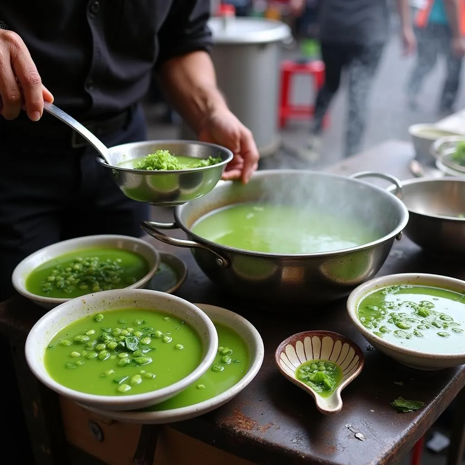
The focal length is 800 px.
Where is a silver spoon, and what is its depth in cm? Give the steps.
Pixel: (78, 129)
Endpoints: (43, 101), (111, 163)
Size in the image = sqrt((111 - 43)^2 + (163 - 101)^2) = 92 px
Real size: about 12.5 cm
Distance = focal length * real size / size in the image = 800 * 12.5 / 92 = 108.7 cm
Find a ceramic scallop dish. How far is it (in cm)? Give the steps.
Pixel: (325, 352)
Endpoints: (283, 341), (352, 380)
Size in the image = sqrt((352 - 283)^2 + (380 - 341)^2) = 79 px
Real size: about 9.7 cm
Distance = focal length * real size / size in the image = 800 * 9.7 / 79 = 98.2 cm
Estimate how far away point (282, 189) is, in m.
1.338
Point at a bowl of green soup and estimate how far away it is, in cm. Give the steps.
Pixel: (121, 348)
Endpoints: (26, 354), (217, 342)
Size in the image = sqrt((217 - 26)^2 + (354 - 342)^2) = 191 px
Real size: about 22.6 cm
Distance = focal length * real size / size in the image = 800 * 22.6 / 191 = 94.7 cm
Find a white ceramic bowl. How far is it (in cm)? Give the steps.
Pixel: (114, 304)
Endpoints: (25, 348), (217, 336)
Size in the image = sqrt((217 - 25)^2 + (348 - 336)^2) = 192 px
Real size: about 23.1 cm
Distance = focal length * real size / size in the image = 800 * 23.1 / 192 = 96.2 cm
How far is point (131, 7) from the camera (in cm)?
125.3
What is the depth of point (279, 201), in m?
1.363
